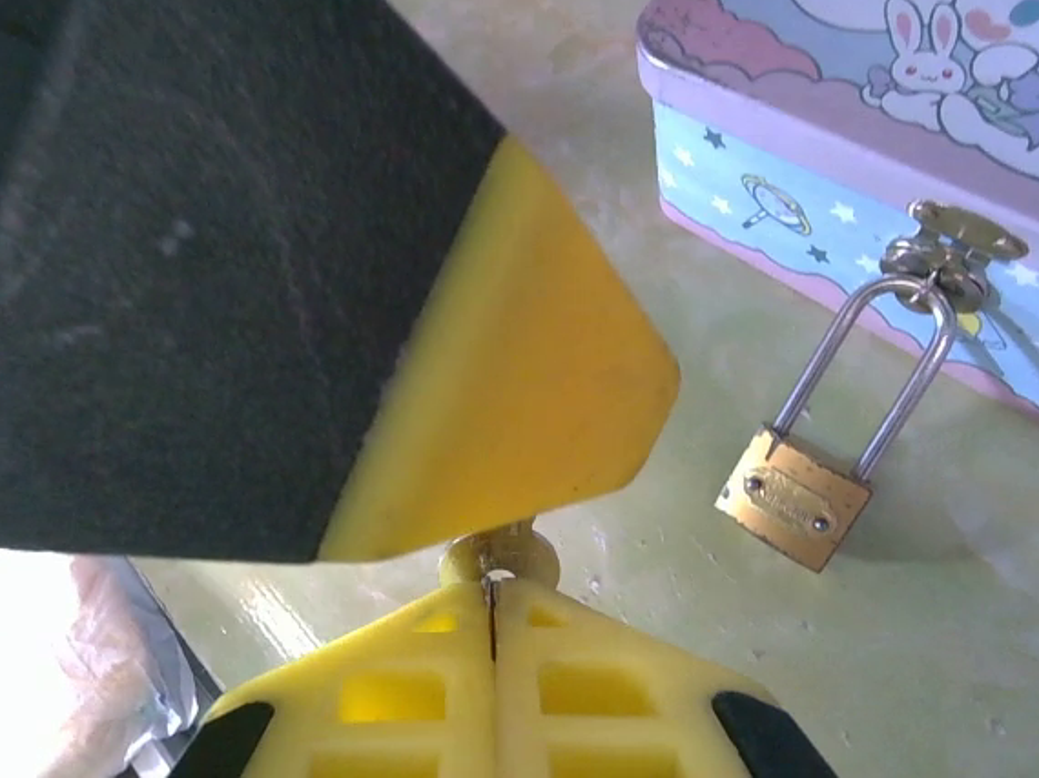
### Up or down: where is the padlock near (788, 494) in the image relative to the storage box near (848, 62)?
Down

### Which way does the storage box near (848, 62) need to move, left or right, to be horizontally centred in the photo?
Left

